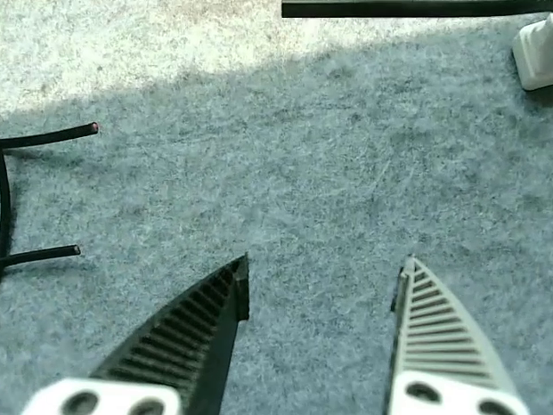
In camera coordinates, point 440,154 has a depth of 214 mm.
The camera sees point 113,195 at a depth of 213 mm.
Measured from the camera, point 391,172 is 213 mm away.
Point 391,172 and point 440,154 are 27 mm apart.
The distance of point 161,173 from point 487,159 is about 172 mm.
